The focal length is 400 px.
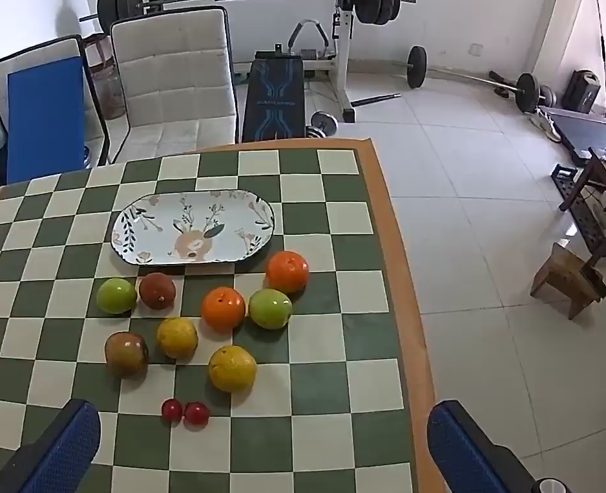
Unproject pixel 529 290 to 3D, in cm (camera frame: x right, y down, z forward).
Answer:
(99.1, 16.2, 152.6)

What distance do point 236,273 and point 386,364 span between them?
10.64 inches

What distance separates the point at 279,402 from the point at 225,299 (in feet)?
0.53

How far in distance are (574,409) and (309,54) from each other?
2.33m

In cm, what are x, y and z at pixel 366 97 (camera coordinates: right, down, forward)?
(40.5, -92.5, 233.2)

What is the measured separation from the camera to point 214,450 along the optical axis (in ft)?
1.48

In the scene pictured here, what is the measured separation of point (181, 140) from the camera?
1307mm

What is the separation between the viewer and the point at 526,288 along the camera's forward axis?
5.019 feet

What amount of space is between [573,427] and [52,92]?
2223mm

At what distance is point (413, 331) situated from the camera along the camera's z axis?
57.5cm

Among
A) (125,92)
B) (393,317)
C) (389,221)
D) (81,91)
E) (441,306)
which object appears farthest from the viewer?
(441,306)

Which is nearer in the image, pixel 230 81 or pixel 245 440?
pixel 245 440

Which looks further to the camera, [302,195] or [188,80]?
[188,80]

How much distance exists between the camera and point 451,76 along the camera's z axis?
2.58 metres

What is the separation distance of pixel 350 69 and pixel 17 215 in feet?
7.74

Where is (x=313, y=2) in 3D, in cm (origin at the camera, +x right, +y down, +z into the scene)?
(10.0, -146.3, 206.3)

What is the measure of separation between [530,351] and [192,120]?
155.8 cm

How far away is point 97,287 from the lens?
59.0 centimetres

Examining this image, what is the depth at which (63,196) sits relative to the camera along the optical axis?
71.6 cm

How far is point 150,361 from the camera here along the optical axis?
520 mm

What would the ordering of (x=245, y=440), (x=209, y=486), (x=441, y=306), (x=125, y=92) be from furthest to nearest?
1. (x=441, y=306)
2. (x=125, y=92)
3. (x=245, y=440)
4. (x=209, y=486)

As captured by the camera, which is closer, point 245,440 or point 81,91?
point 245,440

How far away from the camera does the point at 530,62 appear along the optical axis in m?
2.45
